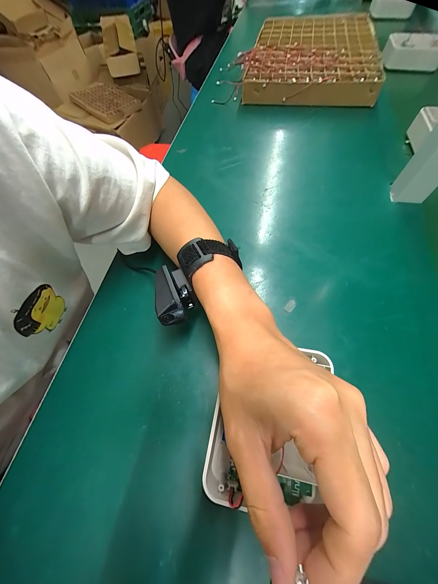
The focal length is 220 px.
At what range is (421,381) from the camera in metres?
0.23

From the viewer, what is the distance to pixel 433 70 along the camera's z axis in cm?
55.8

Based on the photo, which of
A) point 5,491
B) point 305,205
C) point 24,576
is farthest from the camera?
point 305,205

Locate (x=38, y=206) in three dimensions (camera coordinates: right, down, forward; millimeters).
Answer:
(-144, -68, 176)

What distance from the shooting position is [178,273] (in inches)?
9.28

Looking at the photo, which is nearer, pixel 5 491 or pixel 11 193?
pixel 11 193

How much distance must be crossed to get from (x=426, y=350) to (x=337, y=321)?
0.307 ft

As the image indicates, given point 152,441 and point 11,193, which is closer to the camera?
point 11,193

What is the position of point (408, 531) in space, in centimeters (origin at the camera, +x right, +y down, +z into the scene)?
(15.4, 19.5, 18.0)

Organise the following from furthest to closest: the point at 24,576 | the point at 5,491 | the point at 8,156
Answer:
the point at 5,491 > the point at 24,576 > the point at 8,156

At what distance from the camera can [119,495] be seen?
20.4 cm

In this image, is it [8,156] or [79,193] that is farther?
[79,193]

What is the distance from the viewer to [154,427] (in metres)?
0.23

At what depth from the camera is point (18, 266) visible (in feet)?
0.61

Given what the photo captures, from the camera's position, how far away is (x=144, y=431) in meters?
0.23

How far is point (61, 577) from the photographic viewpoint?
7.18 inches

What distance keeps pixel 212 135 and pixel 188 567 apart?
2.096 feet

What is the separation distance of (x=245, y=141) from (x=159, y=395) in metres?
0.49

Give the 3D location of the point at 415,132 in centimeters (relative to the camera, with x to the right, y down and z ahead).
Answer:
(37.1, -30.1, 41.7)

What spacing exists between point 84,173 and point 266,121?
0.45 m

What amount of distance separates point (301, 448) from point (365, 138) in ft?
1.81

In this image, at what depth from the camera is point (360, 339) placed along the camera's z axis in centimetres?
25.2
